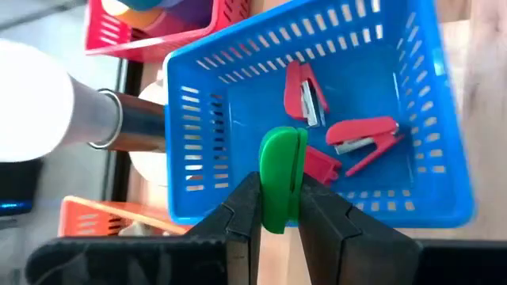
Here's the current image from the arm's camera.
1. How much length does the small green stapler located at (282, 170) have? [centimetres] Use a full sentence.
The length of the small green stapler located at (282, 170) is about 3.9 cm.
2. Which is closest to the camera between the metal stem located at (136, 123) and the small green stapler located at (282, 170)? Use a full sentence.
In the comparison between the metal stem located at (136, 123) and the small green stapler located at (282, 170), the closer to the camera is the small green stapler.
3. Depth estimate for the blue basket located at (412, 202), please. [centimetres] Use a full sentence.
The depth of the blue basket located at (412, 202) is 11.7 cm.
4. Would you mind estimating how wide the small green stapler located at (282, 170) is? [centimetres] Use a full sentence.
For the small green stapler located at (282, 170), the width is 1.5 cm.
